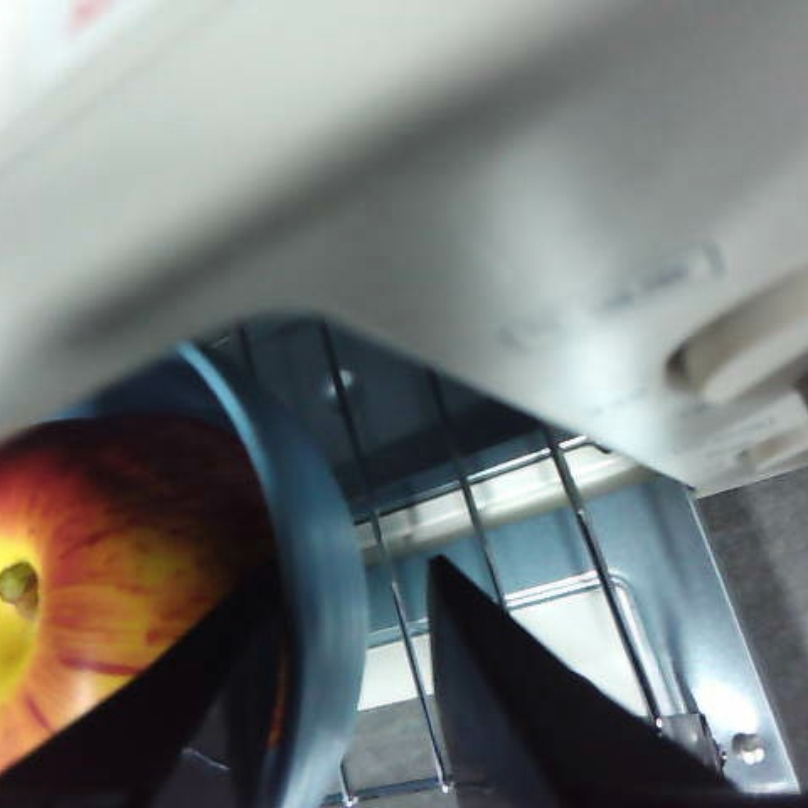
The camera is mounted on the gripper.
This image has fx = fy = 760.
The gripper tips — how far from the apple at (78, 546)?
About 4.5 cm.
